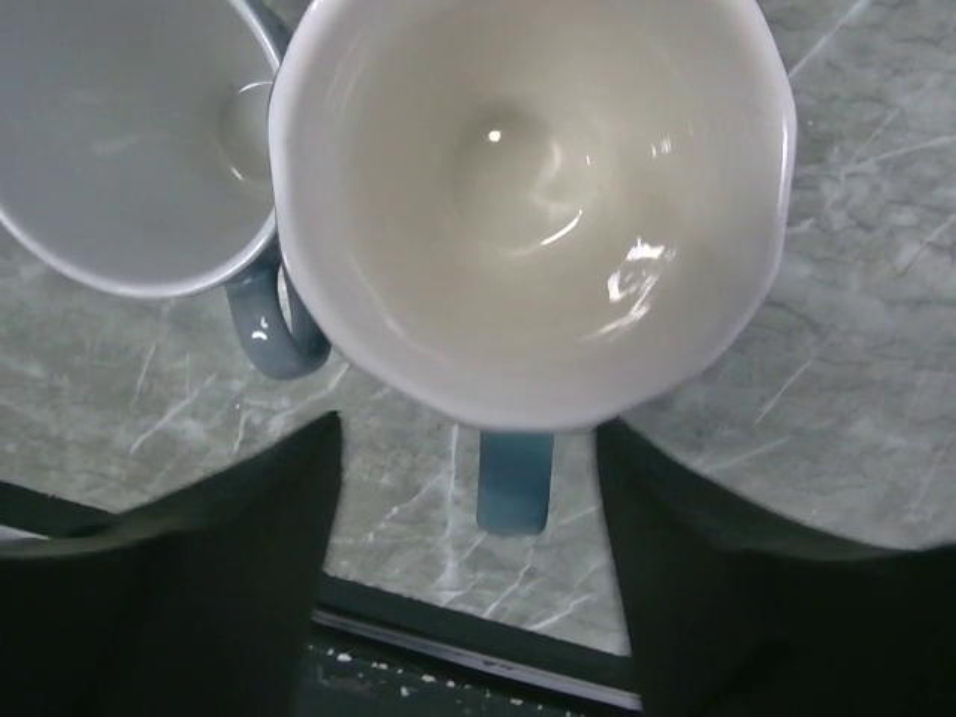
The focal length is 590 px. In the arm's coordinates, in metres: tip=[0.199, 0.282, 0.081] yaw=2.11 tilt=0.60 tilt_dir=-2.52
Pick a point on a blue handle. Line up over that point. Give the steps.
Blue handle: pixel (513, 459)
Where the gripper would land: (488, 352)
Offset right in the picture ~ 0.012 m
Offset up in the picture ~ 0.008 m, ignoring height (the point only appears below the landing spot because of the viewpoint)
Picture right, in the arm's axes = (cos(yaw), sin(yaw)) = (cos(2.11), sin(2.11)) = (-0.513, 0.858)
Picture up, in the arm's axes = (-sin(yaw), cos(yaw)) = (-0.858, -0.513)
Move = offset right * picture right + offset up * picture up = 0.012 * (-0.513, 0.858) + 0.008 * (-0.858, -0.513) = (-0.013, 0.006) m
Goal = tip + move = (0.199, 0.282) + (-0.013, 0.006) = (0.186, 0.288) m
Length of the move = sqrt((-0.013)**2 + 0.006**2) = 0.014 m
Lined up before the move (within 0.02 m)? 0.014 < 0.02, so yes
